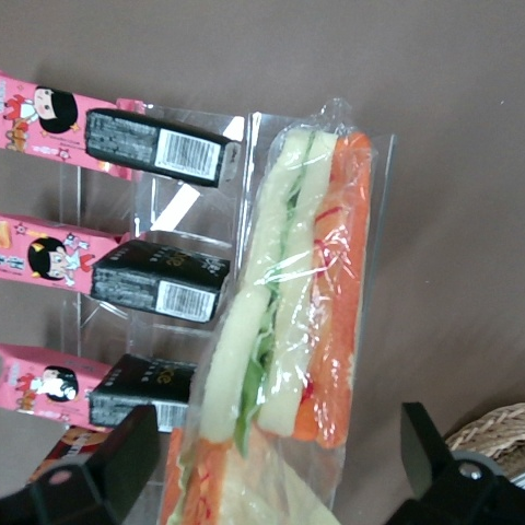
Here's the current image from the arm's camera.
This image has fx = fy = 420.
<question>Estimate how far from the lens the woven wicker basket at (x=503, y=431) is.
(a) 37.6 cm (b) 105.9 cm (c) 63.1 cm</question>
<answer>(a)</answer>
<question>Is the target, the woven wicker basket, left or right of where the fingers are?
(a) right (b) left</question>
<answer>(a)</answer>
